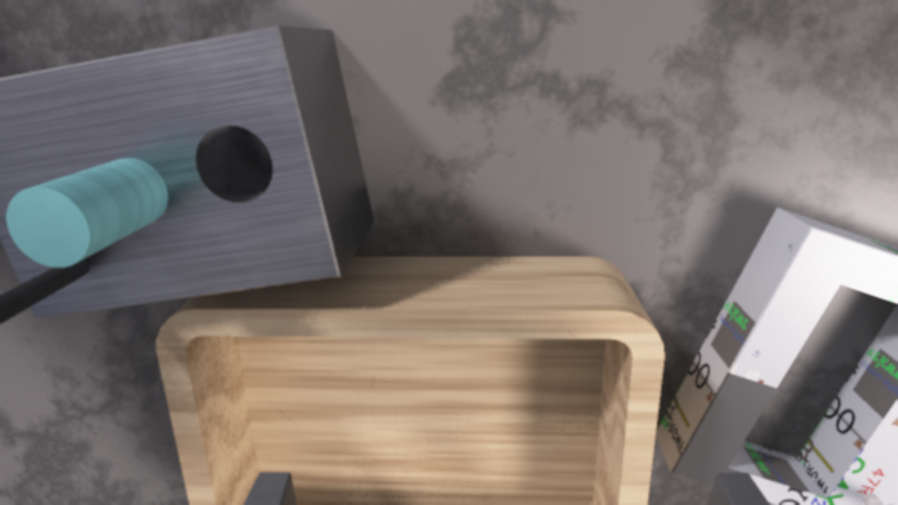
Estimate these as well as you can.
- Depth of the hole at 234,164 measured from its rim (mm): 29
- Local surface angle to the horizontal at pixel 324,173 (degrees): 90
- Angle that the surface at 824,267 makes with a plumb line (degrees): 90
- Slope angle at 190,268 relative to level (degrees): 0
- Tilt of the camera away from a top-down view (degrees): 20
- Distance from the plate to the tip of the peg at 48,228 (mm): 29
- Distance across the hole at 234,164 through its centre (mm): 18
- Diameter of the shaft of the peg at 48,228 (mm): 16
